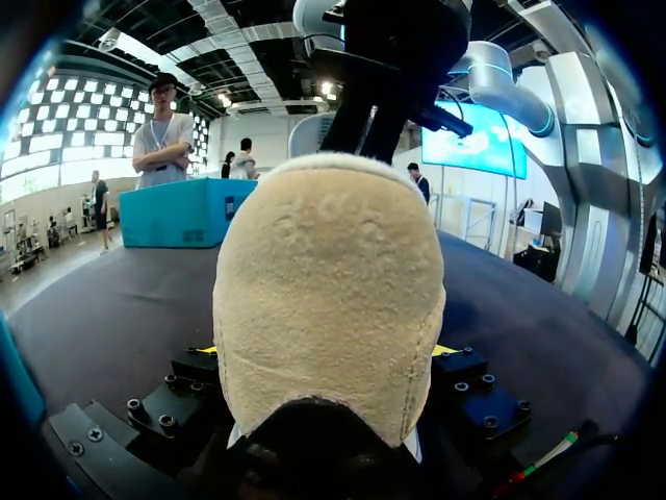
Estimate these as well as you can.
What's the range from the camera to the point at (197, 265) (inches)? About 12.0in.
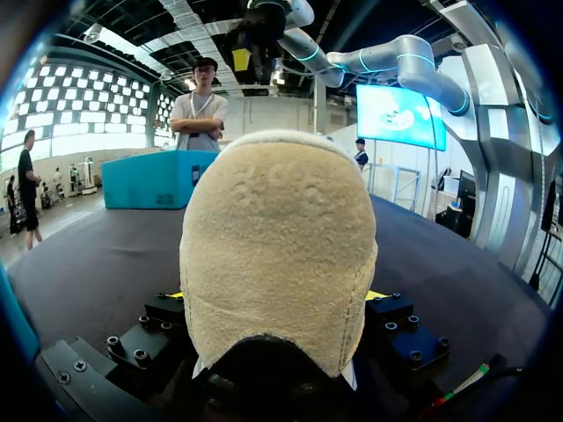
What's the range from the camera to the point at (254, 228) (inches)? About 2.0in.
